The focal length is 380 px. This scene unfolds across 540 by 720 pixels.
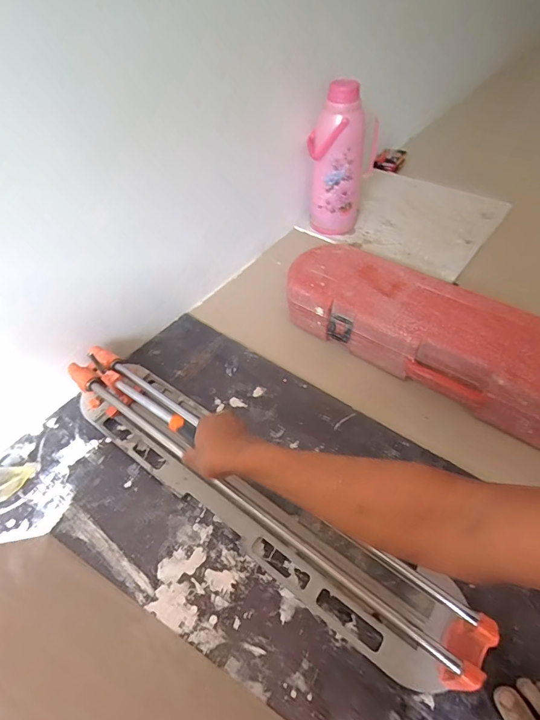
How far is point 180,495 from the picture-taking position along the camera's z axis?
25.18 inches

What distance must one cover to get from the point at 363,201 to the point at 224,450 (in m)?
1.011

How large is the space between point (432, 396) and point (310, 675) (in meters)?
0.500

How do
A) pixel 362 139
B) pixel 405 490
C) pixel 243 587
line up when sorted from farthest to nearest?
pixel 362 139 > pixel 243 587 > pixel 405 490

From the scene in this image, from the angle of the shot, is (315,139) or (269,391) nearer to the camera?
(269,391)

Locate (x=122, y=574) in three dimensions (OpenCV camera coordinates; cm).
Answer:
(-22.4, 32.5, 57.6)

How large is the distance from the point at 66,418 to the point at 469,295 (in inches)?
33.10

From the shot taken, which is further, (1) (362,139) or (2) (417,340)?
(1) (362,139)

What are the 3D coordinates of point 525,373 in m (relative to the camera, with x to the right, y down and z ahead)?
(0.419, 0.022, 0.623)

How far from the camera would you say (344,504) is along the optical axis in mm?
386

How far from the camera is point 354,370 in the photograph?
82.3 cm

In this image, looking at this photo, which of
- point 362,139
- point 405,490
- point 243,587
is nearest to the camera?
point 405,490

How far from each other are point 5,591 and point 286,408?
60.0cm

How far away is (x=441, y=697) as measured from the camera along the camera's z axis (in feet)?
1.534

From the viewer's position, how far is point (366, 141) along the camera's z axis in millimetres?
1022

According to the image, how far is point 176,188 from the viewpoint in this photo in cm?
102.3

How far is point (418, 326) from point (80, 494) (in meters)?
0.676

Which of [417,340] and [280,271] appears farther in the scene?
[280,271]

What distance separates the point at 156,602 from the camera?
21.68 inches

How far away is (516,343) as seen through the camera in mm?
663

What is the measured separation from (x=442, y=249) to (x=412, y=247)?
3.15 inches

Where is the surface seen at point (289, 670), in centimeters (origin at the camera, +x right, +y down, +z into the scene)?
(2.5, 40.4, 49.4)

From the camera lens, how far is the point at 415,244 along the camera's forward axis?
1078 millimetres
